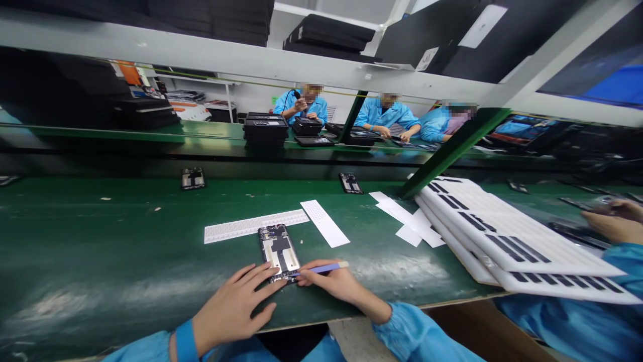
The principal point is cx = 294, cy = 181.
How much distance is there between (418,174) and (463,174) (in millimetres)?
1977

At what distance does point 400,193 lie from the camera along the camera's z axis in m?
0.639

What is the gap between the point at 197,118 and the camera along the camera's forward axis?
4.454 ft

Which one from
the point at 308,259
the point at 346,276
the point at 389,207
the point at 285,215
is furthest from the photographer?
the point at 389,207

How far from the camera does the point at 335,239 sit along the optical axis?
424mm

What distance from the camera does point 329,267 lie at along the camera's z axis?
0.302 meters

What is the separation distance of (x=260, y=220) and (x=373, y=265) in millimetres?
320

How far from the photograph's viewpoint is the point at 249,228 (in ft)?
1.396

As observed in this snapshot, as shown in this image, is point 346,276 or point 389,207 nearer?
point 346,276

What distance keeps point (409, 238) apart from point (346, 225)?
0.187 meters

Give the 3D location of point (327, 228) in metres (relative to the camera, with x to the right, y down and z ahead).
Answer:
(0.093, 0.177, 0.451)

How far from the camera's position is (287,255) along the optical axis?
14.56 inches

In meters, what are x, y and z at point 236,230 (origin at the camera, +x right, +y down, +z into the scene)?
(-0.152, 0.169, 0.416)

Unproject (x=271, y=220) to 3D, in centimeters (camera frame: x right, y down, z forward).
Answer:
(-6.6, 14.7, 45.8)

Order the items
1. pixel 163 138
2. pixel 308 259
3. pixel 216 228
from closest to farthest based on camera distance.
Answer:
pixel 308 259 < pixel 216 228 < pixel 163 138

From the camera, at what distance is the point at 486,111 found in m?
0.347

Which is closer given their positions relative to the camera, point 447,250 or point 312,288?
point 312,288

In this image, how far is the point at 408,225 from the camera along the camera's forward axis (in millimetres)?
505

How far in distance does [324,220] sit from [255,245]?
0.696 ft

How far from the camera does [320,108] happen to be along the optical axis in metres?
1.341

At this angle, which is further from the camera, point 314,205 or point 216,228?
point 314,205

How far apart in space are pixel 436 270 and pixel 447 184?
423mm

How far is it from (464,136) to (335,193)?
0.401 metres
